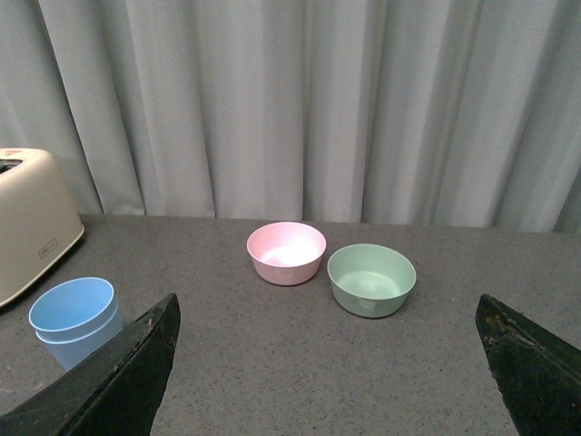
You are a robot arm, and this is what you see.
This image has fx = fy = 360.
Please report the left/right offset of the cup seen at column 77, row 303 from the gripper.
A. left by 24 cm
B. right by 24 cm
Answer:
A
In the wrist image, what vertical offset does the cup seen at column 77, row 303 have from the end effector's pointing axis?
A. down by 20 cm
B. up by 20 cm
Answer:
A
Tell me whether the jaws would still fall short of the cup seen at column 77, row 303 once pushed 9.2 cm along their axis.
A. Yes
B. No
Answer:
A
